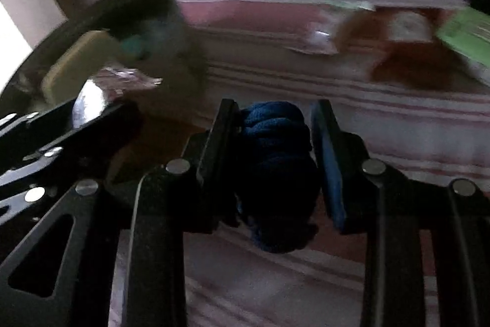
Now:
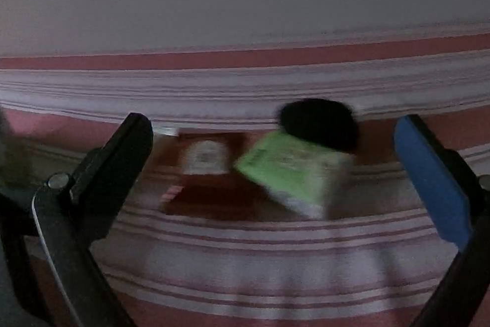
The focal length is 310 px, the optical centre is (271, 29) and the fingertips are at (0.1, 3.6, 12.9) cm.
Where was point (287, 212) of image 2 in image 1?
[478, 85]
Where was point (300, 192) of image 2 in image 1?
out of view
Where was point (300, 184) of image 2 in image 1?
out of view
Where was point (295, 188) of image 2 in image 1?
out of view
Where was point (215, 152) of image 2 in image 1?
[417, 22]
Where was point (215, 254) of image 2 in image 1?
[412, 122]
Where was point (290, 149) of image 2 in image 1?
[484, 23]
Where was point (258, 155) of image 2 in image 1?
[457, 27]
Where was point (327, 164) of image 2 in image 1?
out of view
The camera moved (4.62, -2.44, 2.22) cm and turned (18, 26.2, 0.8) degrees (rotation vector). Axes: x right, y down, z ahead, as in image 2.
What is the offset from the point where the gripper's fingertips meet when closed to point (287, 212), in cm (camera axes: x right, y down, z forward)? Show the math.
Same point in image 1: (478, 85)
Lens distortion: too large to triangulate
Estimated depth ≈ 18.8 cm
Right of the camera ≈ 1.1 cm
Down from the camera ≈ 12.7 cm
From the fingertips = (right, down, depth) - fingertips = (1.1, 12.7, 18.8) - (0.1, 3.6, 12.9) = (1.0, 9.1, 5.9) cm
Between the fingers? no
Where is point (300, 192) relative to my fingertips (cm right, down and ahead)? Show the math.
Same point in image 1: out of view, so can't triangulate
Estimated depth ≈ 17.6 cm
Right of the camera ≈ 1.8 cm
Down from the camera ≈ 10.4 cm
From the fingertips = (right, down, depth) - fingertips = (1.8, 10.4, 17.6) - (0.1, 3.6, 12.9) = (1.7, 6.8, 4.7) cm
Between the fingers? no
